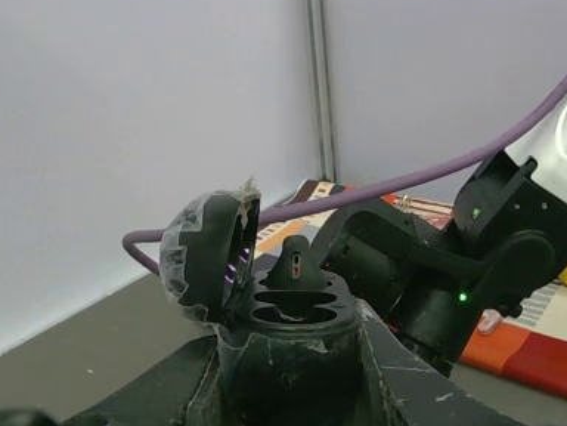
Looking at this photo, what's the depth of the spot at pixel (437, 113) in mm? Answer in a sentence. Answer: The depth of the spot at pixel (437, 113) is 919 millimetres.
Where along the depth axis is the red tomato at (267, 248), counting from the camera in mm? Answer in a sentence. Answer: I can't spot any red tomato.
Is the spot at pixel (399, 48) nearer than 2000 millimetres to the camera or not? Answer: Yes
